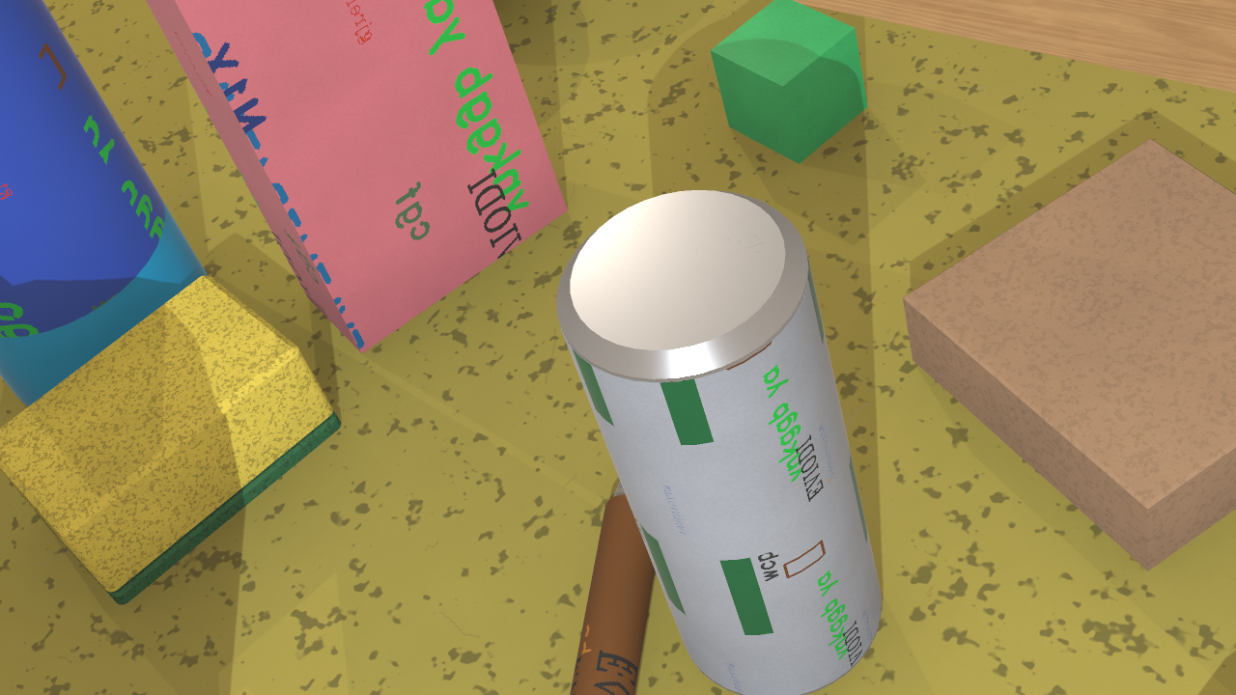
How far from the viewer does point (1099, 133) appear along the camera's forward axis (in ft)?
1.730

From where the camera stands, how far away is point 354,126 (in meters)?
0.491

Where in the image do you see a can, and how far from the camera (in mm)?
(727, 434), 340 mm

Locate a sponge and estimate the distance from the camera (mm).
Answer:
(165, 435), 481 mm

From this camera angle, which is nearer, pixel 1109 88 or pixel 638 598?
pixel 638 598

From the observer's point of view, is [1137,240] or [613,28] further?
[613,28]

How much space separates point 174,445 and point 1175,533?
274 millimetres

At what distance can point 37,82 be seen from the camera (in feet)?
1.575

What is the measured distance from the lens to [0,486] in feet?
1.768

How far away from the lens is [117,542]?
1.572 feet

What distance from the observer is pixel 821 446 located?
36.0 cm

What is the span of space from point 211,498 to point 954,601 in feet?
0.719

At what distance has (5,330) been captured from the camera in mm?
522

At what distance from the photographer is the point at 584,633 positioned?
432 millimetres

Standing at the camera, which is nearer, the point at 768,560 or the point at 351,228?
the point at 768,560

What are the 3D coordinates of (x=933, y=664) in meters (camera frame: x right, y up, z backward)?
(0.079, -0.080, -0.418)

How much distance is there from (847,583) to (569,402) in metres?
0.135

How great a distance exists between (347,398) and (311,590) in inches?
2.84

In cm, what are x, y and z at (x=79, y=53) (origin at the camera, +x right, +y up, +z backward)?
(-22.6, 12.3, -69.9)
